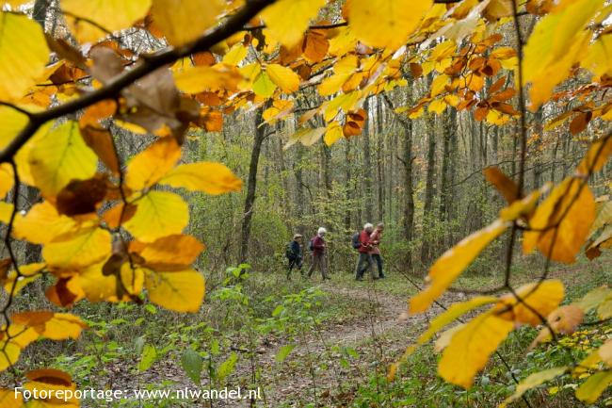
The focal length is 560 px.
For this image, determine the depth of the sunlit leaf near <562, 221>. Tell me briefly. Looks like 36.0 cm.
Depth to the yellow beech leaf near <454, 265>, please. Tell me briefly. It's roughly 34.9 cm from the lens.
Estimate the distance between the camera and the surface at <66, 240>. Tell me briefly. Depth: 37.6 cm.
